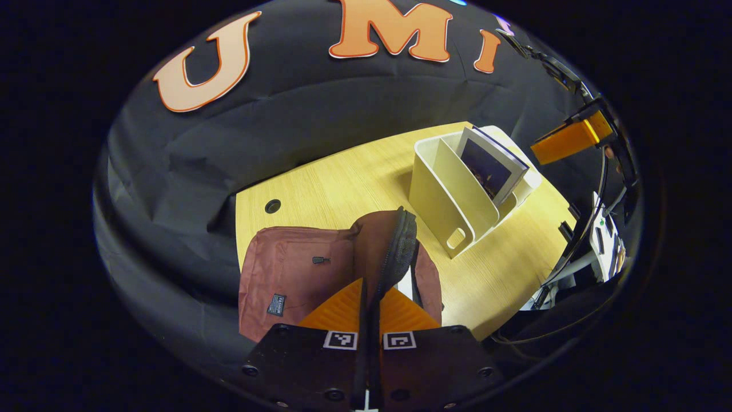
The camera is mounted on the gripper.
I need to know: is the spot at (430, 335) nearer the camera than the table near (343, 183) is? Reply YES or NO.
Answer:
YES
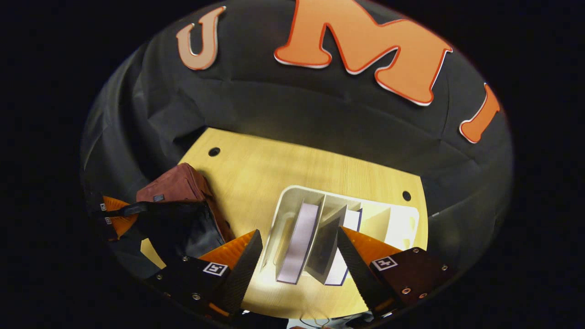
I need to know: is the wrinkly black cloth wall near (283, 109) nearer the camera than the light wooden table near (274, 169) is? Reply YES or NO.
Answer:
YES
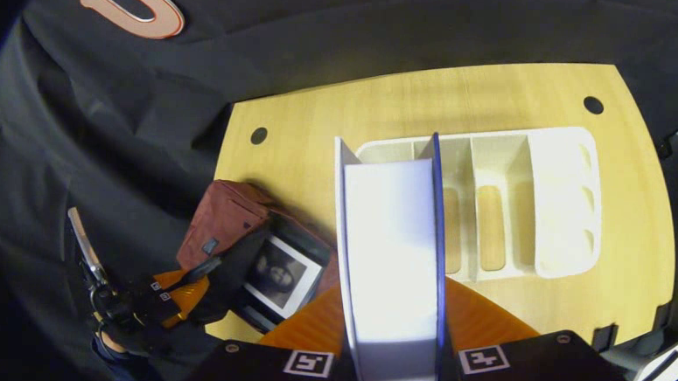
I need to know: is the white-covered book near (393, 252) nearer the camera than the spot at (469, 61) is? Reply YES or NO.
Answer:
YES
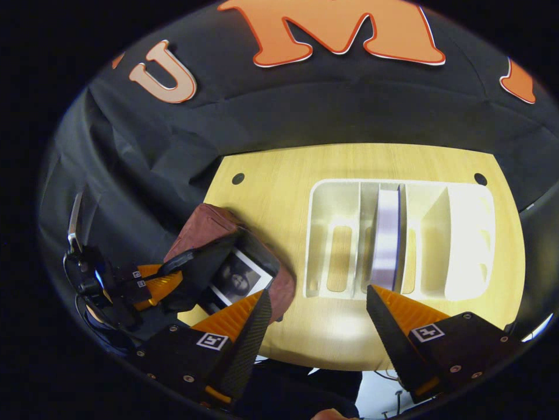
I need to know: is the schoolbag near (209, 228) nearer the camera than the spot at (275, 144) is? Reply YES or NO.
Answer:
YES
